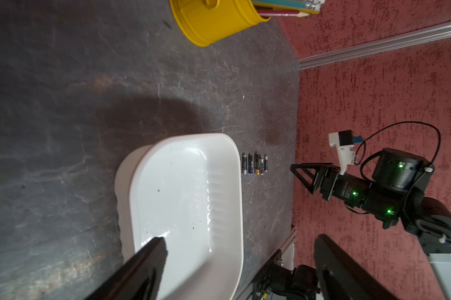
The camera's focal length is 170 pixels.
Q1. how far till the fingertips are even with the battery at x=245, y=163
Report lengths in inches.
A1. 11.0 in

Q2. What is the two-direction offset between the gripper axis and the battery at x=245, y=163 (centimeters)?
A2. 1.4 cm right / 12.2 cm down

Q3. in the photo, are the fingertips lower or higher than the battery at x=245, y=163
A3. lower

